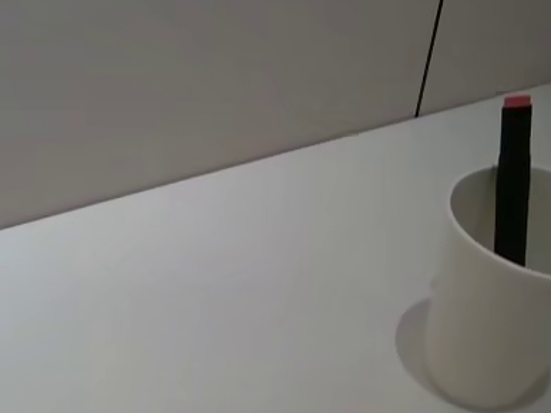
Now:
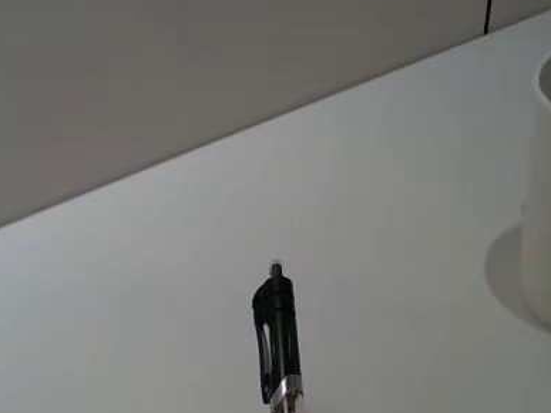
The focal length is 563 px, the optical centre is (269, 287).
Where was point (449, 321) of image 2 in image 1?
[361, 381]
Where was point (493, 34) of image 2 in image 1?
[422, 118]
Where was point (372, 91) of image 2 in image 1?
[312, 157]
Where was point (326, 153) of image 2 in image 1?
[267, 211]
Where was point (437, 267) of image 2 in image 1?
[356, 330]
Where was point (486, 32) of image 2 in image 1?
[416, 115]
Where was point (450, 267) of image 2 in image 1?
[367, 331]
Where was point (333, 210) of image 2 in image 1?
[269, 267]
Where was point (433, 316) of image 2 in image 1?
[348, 376]
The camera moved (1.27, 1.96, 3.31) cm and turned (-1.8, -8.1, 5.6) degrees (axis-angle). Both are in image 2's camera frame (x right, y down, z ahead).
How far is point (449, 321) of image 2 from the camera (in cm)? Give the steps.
Match in image 1: (361, 381)
Lens distortion: small
With the camera's turn undone = (361, 381) rotated by (1.8, 8.1, -5.6) degrees = (453, 352)
Parallax in y = 352 - 321 = 31 px
Pixels from centre = 352 - 287 = 65 px
Depth = (focal length * move down - pixels from centre * move ahead) / parallax = (563 * 1.96 - 65 * 3.31) / 31 = (1103.48 - 215.15) / 31 = 888.33 / 31 = 28.7 cm
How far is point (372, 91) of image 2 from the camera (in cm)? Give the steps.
Match in image 1: (312, 157)
Lens distortion: small
With the camera's turn undone = (312, 157) rotated by (1.8, 8.1, -5.6) degrees = (380, 128)
Parallax in y = 128 - 91 = 37 px
Pixels from centre = 128 - 287 = -159 px
Depth = (focal length * move down - pixels from centre * move ahead) / parallax = (563 * 1.96 - (-159) * 3.31) / 37 = (1103.48 - (-526.29)) / 37 = 1629.77 / 37 = 44.0 cm
